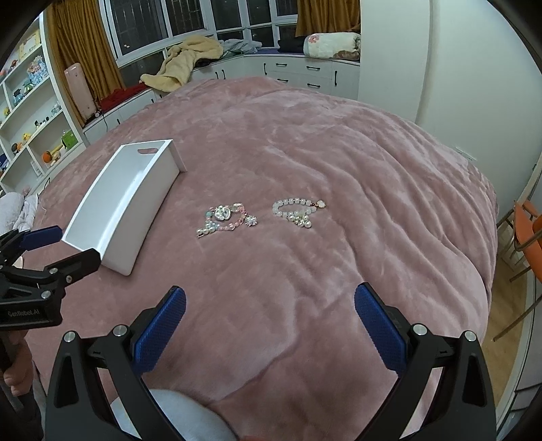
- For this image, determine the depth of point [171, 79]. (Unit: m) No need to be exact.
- 1.32 m.
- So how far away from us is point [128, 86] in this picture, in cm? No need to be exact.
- 141 cm.
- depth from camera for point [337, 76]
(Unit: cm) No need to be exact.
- 126 cm.
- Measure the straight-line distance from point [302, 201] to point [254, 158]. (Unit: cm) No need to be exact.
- 17 cm.
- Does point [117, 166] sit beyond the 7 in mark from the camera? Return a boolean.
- True
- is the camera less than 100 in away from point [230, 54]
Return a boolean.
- True
